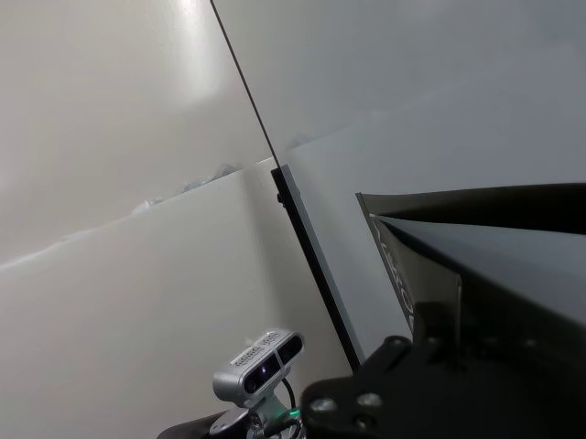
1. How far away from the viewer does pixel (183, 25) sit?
46.1 in
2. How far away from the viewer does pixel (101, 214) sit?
44.6 in
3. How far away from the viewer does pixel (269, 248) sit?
42.3 in
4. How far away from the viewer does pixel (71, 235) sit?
44.3 in
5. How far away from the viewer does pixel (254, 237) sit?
42.3 in
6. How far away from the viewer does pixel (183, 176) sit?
44.9 in
